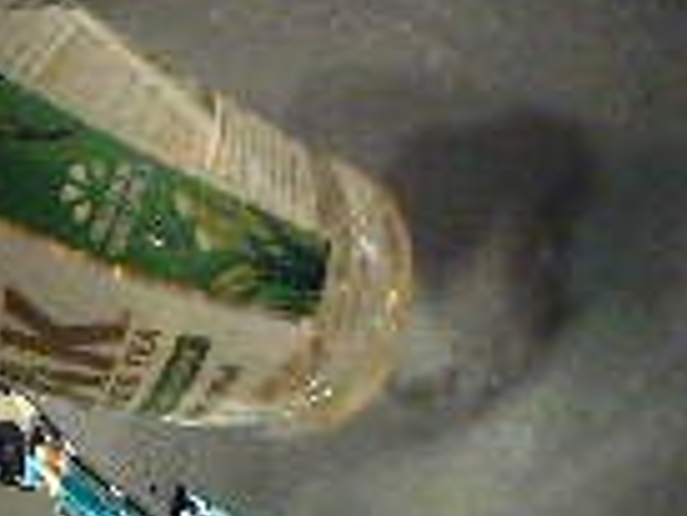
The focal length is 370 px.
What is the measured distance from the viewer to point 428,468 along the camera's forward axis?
0.27 meters

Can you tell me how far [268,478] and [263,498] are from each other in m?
0.02

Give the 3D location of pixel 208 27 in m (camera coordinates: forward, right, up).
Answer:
(0.382, -0.164, 0.249)

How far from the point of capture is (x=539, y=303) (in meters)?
0.26

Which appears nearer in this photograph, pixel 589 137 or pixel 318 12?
pixel 589 137

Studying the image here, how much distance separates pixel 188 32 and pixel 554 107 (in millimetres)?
402

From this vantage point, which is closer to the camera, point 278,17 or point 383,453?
point 383,453

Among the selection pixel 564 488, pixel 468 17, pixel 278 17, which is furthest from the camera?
pixel 278 17

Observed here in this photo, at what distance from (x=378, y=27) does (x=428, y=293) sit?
253 millimetres

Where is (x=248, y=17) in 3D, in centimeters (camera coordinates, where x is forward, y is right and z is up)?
(37.0, -11.5, 25.4)

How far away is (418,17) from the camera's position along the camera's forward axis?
0.32 m

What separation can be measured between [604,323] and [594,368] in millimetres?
35

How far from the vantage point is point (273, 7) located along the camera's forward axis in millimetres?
364

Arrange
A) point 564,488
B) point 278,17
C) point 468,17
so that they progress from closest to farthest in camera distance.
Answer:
point 564,488
point 468,17
point 278,17

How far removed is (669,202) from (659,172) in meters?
0.03

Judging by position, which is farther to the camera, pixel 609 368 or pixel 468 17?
pixel 468 17

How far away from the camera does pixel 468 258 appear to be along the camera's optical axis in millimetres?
278

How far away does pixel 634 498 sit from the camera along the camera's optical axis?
0.714 ft

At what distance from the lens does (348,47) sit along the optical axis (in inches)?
13.08

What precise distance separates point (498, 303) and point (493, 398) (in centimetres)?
7.0

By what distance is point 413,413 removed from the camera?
276mm

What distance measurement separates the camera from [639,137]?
250 mm

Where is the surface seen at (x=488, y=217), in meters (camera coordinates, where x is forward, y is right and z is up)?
(0.278, 0.110, 0.029)
